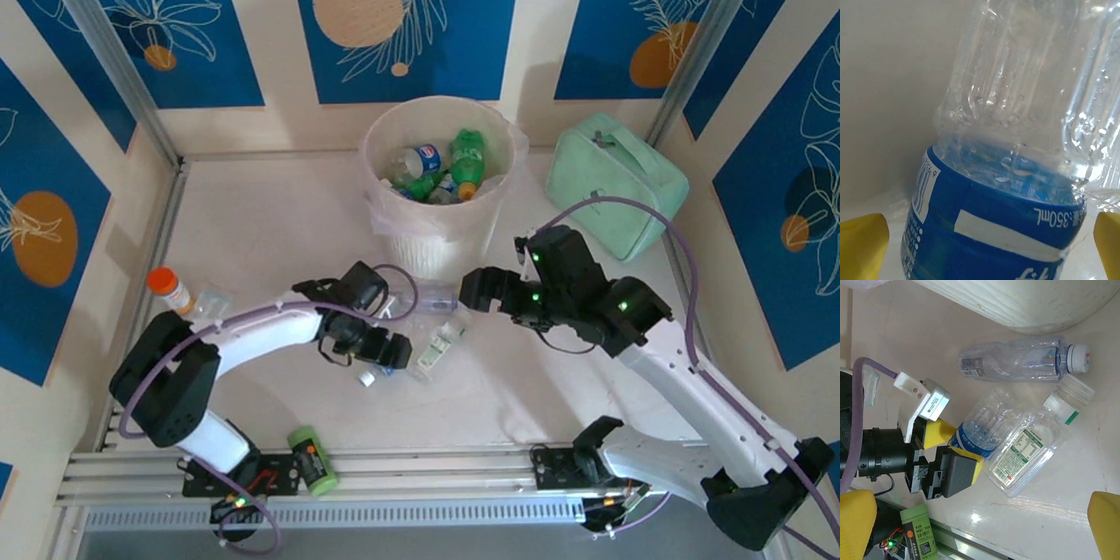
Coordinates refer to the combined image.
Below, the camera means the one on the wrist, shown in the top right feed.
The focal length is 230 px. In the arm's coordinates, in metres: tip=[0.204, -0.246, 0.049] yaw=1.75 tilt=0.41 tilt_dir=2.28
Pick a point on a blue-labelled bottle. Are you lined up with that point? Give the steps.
Blue-labelled bottle: at (992, 233)
Going straight down, the gripper lands at: (990, 225)
Gap right in the picture ≈ -0.008 m
Gap up in the picture ≈ 0.013 m, after correcting for the viewing angle (in raw pixels, the point is below the landing spot)
Picture right, in the arm's axes = (cos(yaw), sin(yaw)) = (cos(1.75), sin(1.75)) = (-0.178, 0.984)
Picture up, in the arm's axes = (-sin(yaw), cos(yaw)) = (-0.984, -0.178)
Move = gap right × picture right + gap up × picture up = -0.008 × (-0.178, 0.984) + 0.013 × (-0.984, -0.178) = (-0.011, -0.010) m
Goal = tip + move = (0.204, -0.246) + (-0.011, -0.010) = (0.193, -0.256) m
Distance to move = √((-0.011)² + (-0.010)²) = 0.015 m
Lined up (within 0.02 m)? 0.015 < 0.02, so yes
